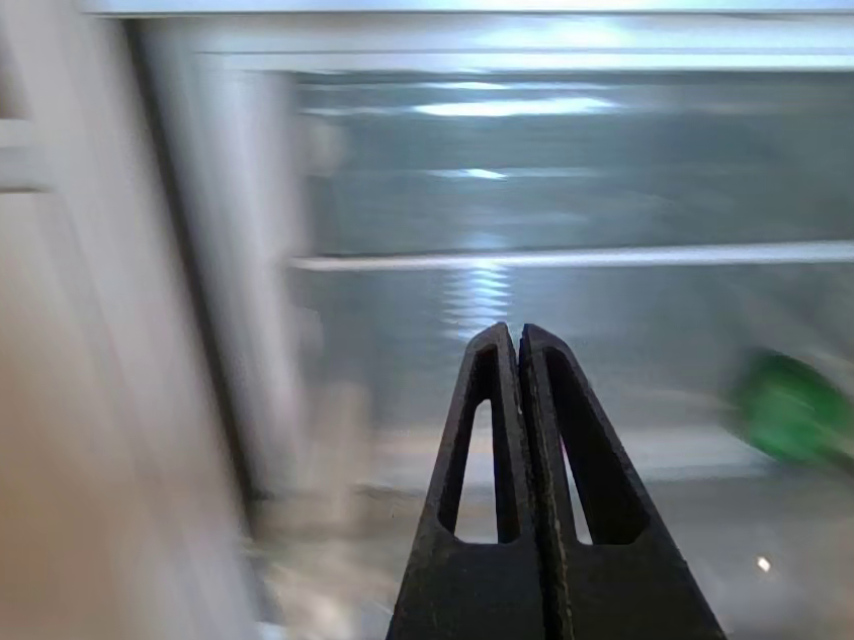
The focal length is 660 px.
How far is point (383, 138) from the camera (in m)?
0.434
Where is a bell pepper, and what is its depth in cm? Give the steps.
Location: (791, 414)
Edges: (768, 456), (817, 371)
Size in the image = √((817 - 768)² + (456 - 371)²) = 98 px
Actual size ≈ 8.0 cm
Distance = focal length × actual size / size in the image = 660 × 8.0 / 98 = 53.9 cm
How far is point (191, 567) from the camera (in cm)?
63.5
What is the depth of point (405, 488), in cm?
55.8
